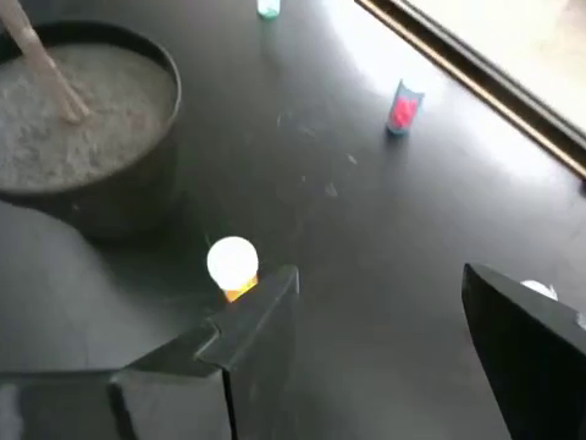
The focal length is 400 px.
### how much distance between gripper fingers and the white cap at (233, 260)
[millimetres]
I estimate 121 mm.

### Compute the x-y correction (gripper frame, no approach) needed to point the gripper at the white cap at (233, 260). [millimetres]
Move the gripper 72 mm left and 37 mm down.

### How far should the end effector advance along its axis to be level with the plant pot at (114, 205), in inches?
I'd say 4.1 in.

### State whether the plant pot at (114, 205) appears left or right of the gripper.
Left, as far as I can tell.

